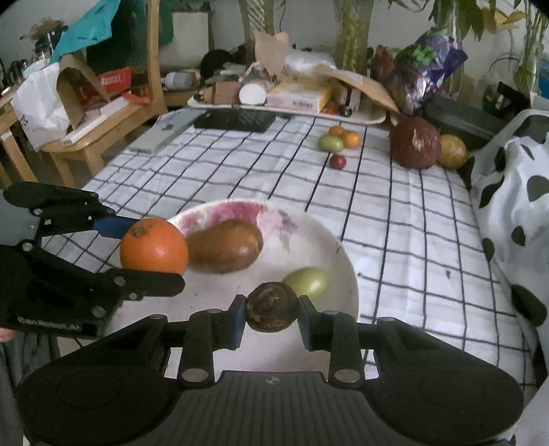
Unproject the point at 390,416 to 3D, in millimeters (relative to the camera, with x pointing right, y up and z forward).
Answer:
(23, -38, 37)

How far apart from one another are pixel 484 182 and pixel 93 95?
3.923ft

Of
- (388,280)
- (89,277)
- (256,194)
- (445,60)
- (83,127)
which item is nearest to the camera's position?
(89,277)

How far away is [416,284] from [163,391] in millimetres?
231

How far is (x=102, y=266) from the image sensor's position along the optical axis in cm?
24.1

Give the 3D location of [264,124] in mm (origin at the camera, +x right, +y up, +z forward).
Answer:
(-17, 172, 430)

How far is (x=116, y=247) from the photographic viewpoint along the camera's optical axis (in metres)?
0.261

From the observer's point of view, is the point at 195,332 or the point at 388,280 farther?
the point at 388,280

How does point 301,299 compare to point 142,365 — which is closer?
point 142,365

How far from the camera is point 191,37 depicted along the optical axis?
81.2 centimetres

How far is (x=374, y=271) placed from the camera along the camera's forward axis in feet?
0.745

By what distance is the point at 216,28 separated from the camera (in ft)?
2.944

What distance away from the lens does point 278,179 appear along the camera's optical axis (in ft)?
1.072

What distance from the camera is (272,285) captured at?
13.8 centimetres

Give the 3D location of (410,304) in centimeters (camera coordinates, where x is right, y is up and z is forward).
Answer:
(12.1, -7.0, 19.9)

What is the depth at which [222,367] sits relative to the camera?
6.61 inches

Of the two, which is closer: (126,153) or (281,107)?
(126,153)

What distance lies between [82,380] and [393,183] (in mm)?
351

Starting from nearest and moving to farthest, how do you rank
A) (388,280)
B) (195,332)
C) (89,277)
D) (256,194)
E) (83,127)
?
(195,332), (89,277), (388,280), (256,194), (83,127)

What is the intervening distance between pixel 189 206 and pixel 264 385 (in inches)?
10.85

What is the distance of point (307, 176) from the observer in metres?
0.329

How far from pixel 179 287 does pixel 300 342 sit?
0.321 feet

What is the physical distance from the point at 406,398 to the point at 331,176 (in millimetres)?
307
